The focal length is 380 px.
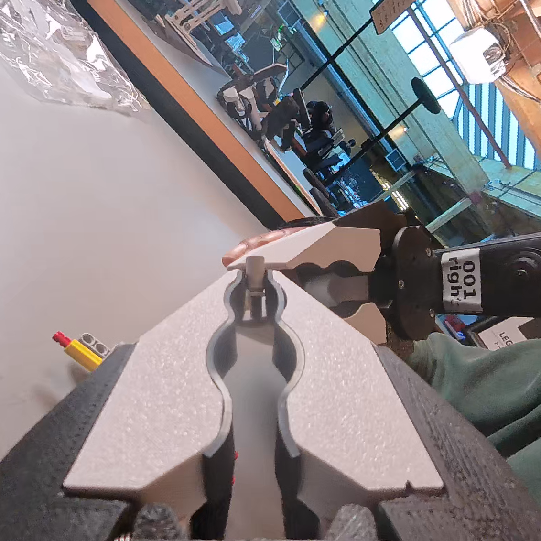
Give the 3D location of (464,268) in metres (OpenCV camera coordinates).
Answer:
(0.121, 0.003, 0.247)

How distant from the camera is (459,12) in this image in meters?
4.889

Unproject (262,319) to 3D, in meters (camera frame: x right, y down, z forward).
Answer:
(-0.004, 0.022, 0.153)

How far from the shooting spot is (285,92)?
5159mm

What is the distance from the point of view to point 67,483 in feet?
0.195

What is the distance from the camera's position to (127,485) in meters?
0.060

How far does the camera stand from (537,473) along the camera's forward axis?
0.292 metres

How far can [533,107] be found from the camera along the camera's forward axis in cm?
504.2

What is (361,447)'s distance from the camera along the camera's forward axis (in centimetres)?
6.8

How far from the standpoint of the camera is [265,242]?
213 millimetres

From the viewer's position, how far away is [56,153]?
12.47 inches

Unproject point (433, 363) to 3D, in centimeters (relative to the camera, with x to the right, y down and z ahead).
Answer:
(18.6, 11.4, 44.1)

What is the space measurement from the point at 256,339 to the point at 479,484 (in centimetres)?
32.0
